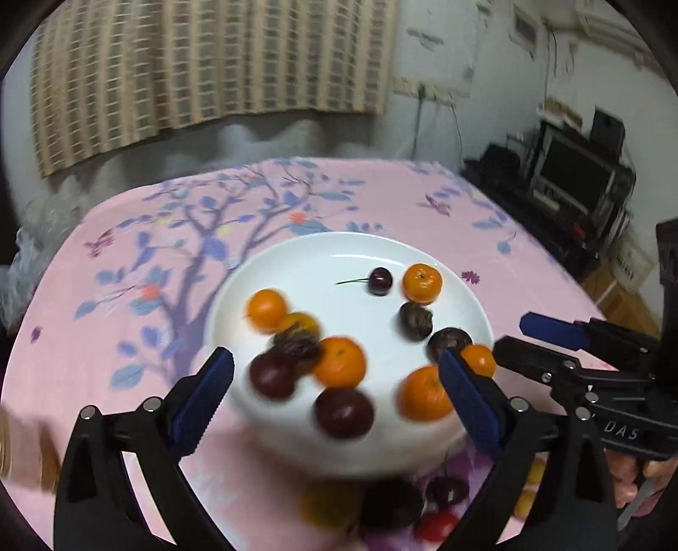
The TV stand at x=515, y=201 closer than pixel x=421, y=325? Answer: Nope.
Guess how far the cherry at x=447, y=489 is from the lens. Measure in centimetres. Answer: 12.3
If I'm looking through this camera, how far away is the white plate at x=297, y=250 (centimetres)? Answer: 29.2
